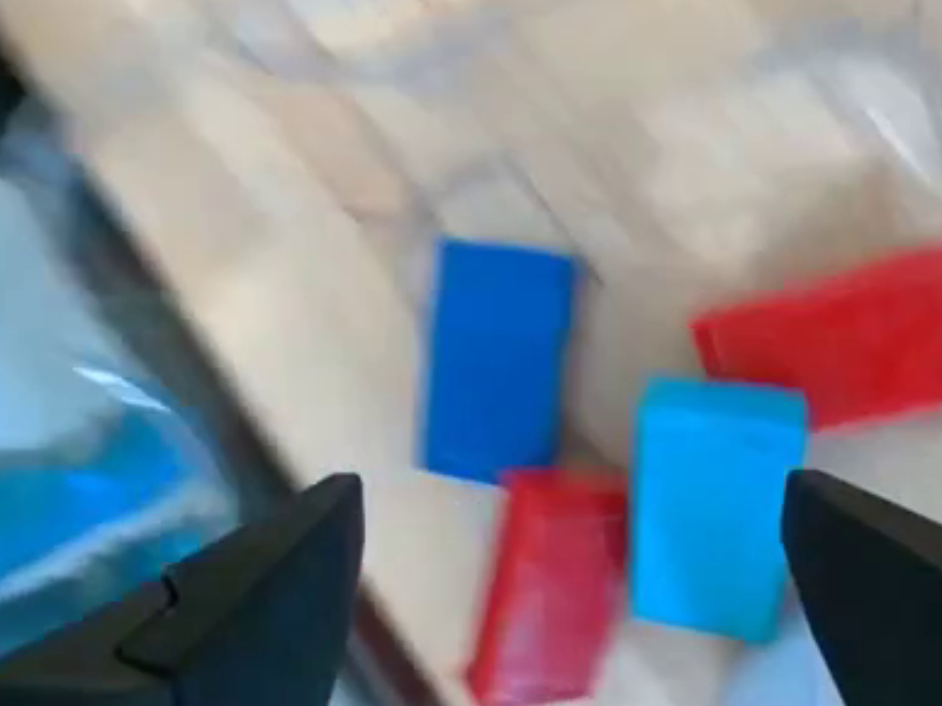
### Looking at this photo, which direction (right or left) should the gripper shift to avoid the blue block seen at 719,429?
Left.

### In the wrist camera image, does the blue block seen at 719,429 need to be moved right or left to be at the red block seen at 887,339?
Right.

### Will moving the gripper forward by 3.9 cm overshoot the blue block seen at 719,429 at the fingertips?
No.

